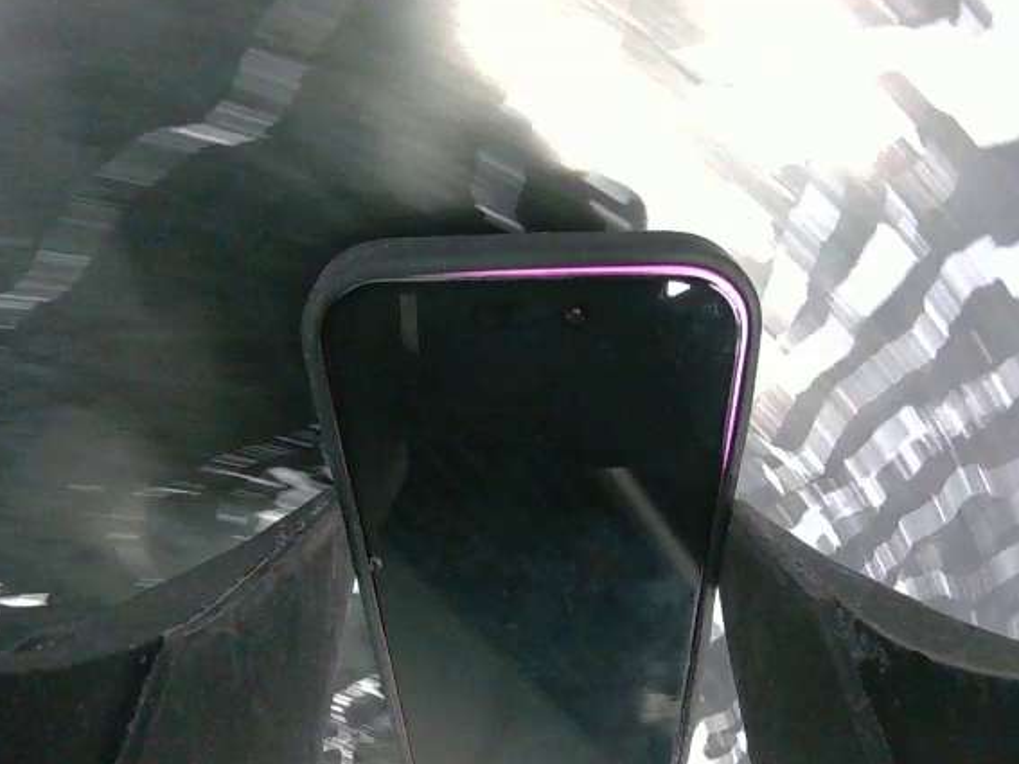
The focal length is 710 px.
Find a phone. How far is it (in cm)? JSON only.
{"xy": [531, 398], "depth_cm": 11.9}
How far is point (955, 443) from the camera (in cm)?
18.7
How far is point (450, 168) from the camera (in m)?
0.126
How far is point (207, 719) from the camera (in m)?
0.079
